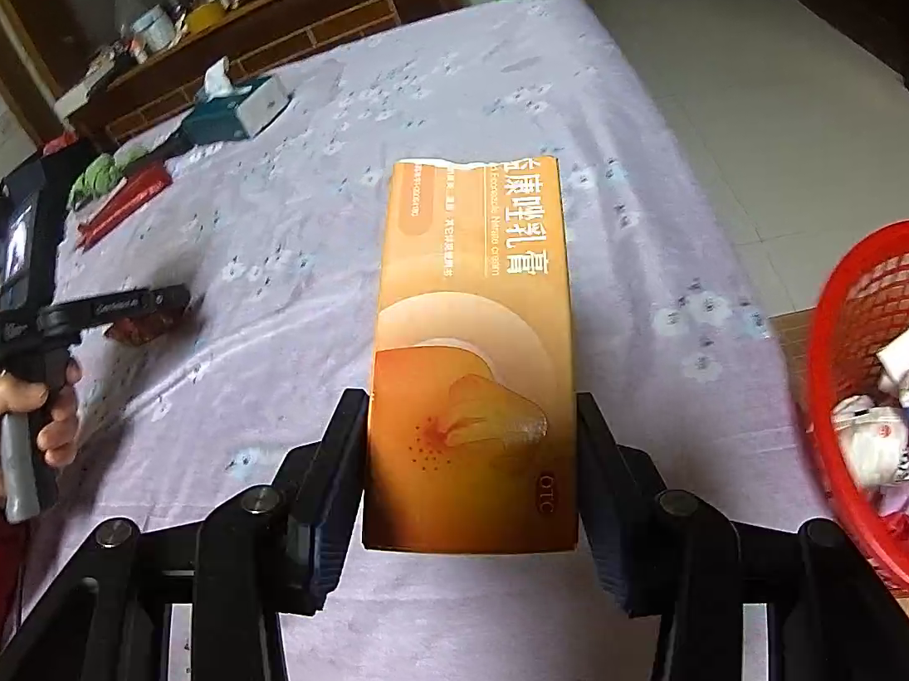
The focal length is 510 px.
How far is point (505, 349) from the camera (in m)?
0.108
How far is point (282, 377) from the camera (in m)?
0.309
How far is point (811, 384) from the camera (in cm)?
17.3
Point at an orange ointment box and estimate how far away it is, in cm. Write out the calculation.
Pixel: (471, 415)
Endpoints: (374, 355), (571, 355)
Span in pixels = 571 - 374 = 197 px
Physical span ≈ 4.3 cm
Depth = focal length × physical span / span in pixels = 510 × 4.3 / 197 = 11.1 cm
